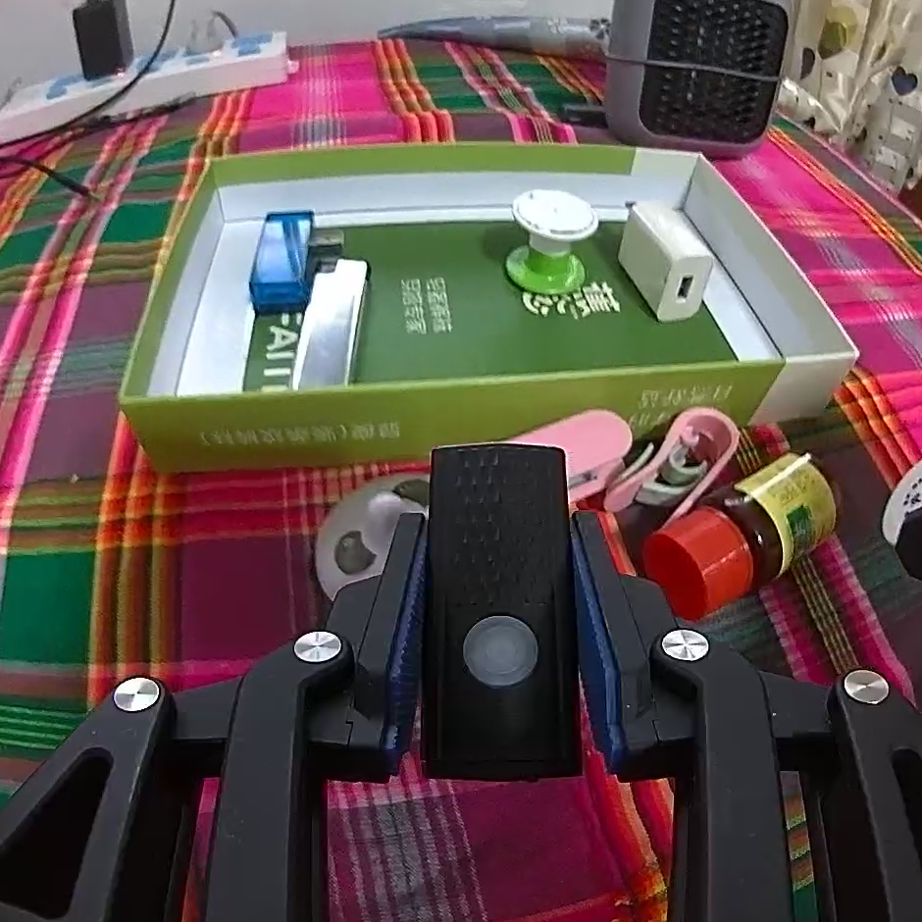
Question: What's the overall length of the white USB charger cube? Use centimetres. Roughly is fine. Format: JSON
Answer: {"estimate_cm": 5}

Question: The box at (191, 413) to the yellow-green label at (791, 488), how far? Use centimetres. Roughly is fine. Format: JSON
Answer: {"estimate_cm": 17}

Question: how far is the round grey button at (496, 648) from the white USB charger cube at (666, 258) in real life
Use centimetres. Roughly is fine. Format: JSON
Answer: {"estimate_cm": 17}

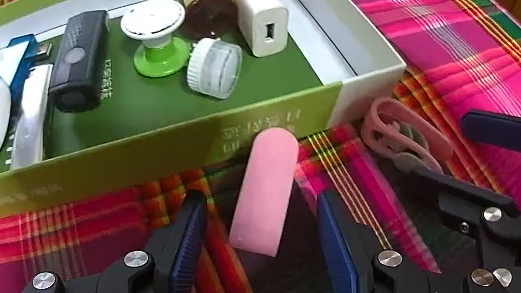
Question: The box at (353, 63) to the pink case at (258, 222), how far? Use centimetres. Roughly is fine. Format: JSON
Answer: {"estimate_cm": 11}

